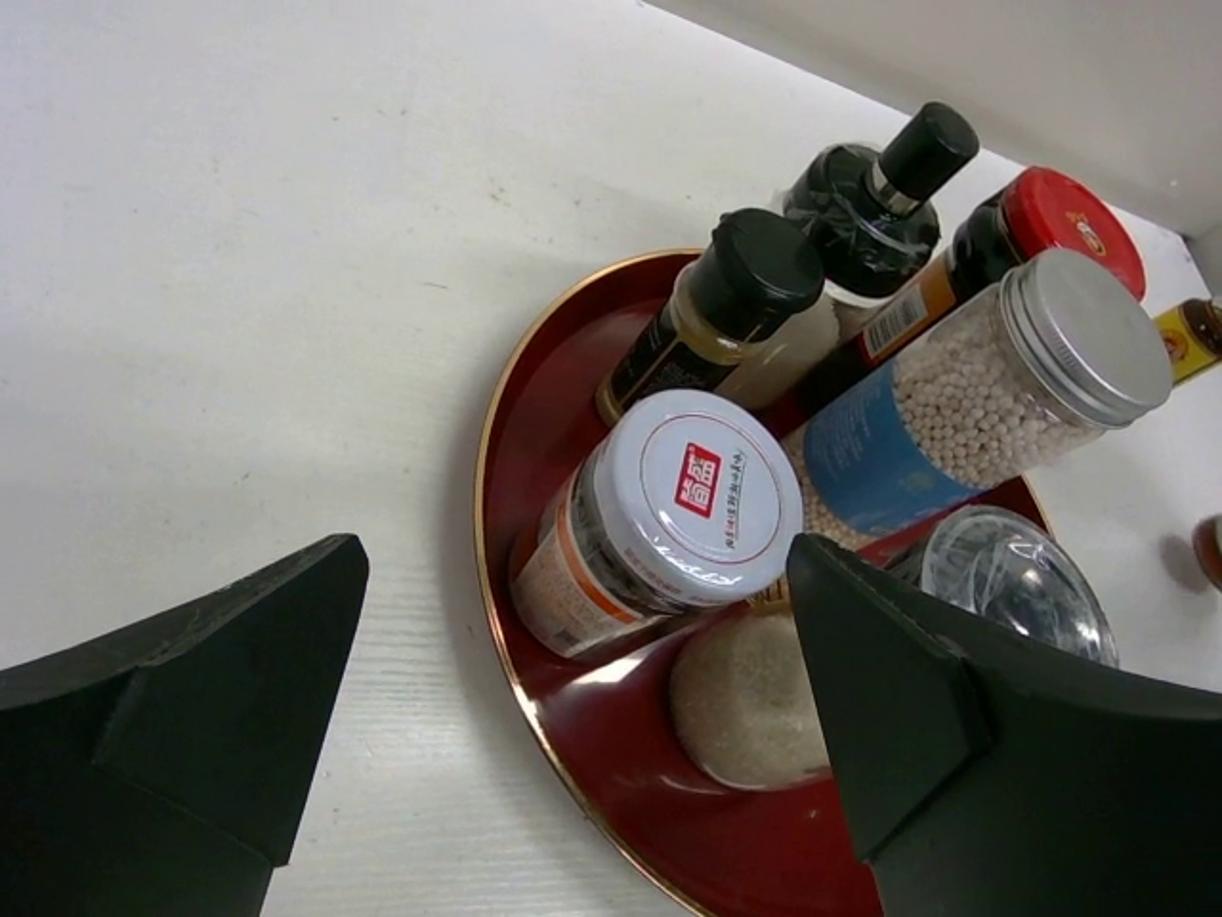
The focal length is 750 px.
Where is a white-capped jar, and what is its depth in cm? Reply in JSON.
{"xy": [1051, 362], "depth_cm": 21.2}
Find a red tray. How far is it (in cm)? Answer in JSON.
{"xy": [728, 851], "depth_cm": 26.2}
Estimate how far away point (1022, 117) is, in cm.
61.6
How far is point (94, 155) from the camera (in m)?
0.278
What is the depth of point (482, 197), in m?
0.349
